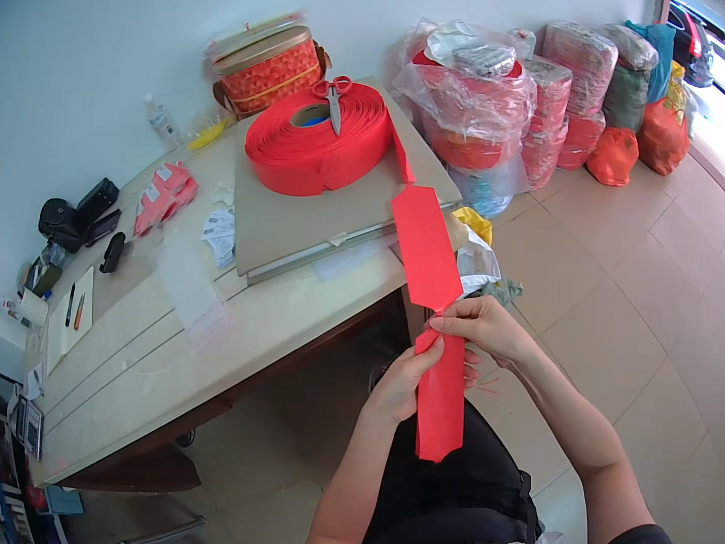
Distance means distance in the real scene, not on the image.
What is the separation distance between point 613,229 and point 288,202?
1548 mm

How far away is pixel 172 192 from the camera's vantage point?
24.68 inches

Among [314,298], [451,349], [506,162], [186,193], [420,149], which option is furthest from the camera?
[506,162]

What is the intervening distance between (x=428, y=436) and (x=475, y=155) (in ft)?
2.923

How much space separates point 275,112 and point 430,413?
21.84 inches

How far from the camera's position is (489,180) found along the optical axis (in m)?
0.996

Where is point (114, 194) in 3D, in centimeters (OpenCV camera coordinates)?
(-81.5, -26.0, 75.7)

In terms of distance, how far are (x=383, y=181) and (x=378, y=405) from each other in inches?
12.62

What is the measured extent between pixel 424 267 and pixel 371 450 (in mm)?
226

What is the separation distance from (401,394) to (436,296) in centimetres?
11.8

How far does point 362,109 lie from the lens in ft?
1.542

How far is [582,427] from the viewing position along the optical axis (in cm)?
25.4

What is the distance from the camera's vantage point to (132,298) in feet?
1.660

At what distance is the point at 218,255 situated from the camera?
0.495m

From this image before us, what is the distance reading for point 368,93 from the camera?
49.5cm

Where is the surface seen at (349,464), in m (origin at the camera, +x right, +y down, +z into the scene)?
(-0.018, 0.229, 0.320)

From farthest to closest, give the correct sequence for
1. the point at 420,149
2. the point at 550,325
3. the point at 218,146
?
1. the point at 550,325
2. the point at 218,146
3. the point at 420,149

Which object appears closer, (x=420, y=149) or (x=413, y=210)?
(x=413, y=210)

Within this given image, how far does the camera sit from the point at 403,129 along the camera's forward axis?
0.529m

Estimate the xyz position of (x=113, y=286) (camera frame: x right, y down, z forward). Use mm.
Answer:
(-565, 27, 538)

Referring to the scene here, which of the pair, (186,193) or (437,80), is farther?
(437,80)

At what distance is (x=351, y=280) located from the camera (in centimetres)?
43.2

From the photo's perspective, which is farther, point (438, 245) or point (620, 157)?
point (620, 157)
